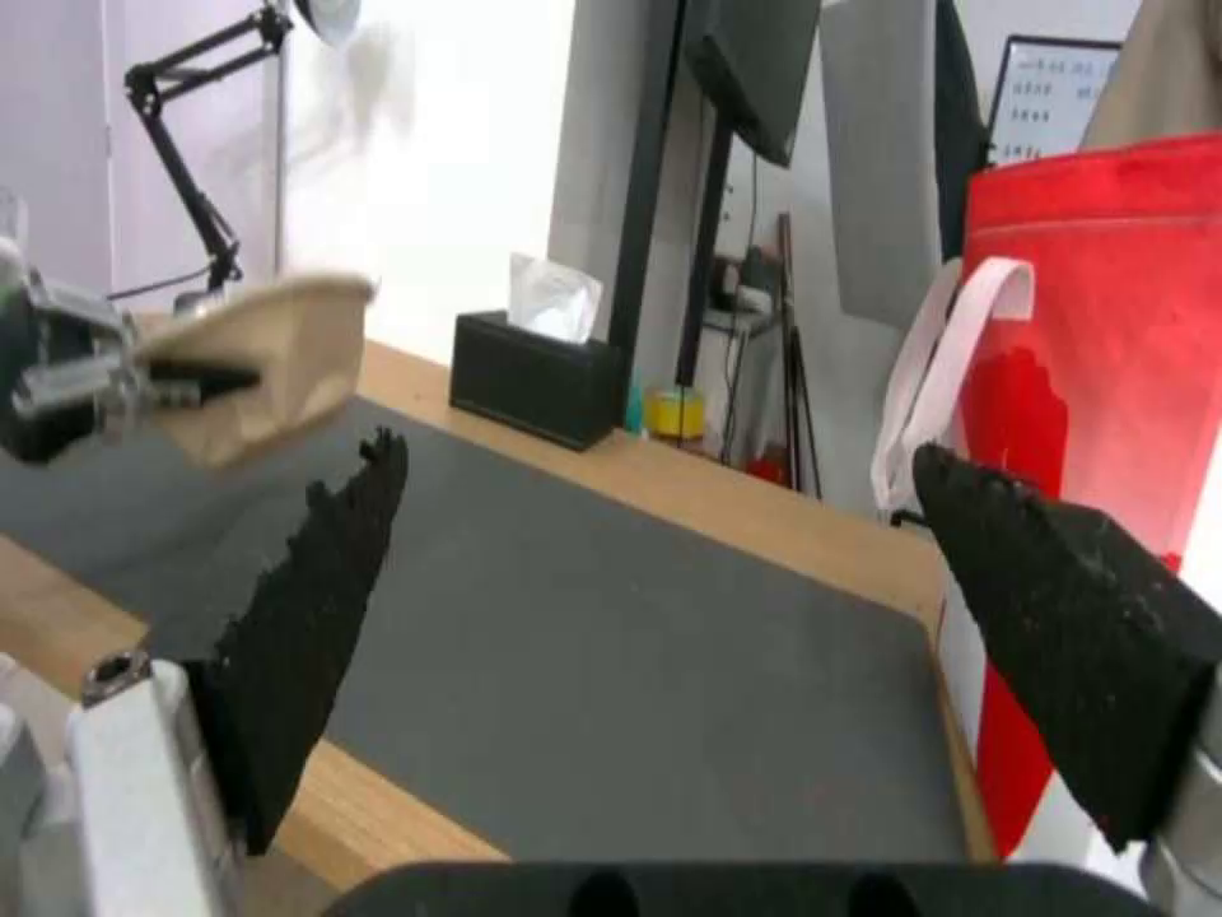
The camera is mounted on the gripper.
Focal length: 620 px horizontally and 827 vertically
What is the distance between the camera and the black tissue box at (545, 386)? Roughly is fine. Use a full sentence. The camera depth at the black tissue box at (545, 386) is 80 centimeters.
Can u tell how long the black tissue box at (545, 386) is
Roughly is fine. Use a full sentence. A ruler laid along the black tissue box at (545, 386) would read about 23 centimeters.
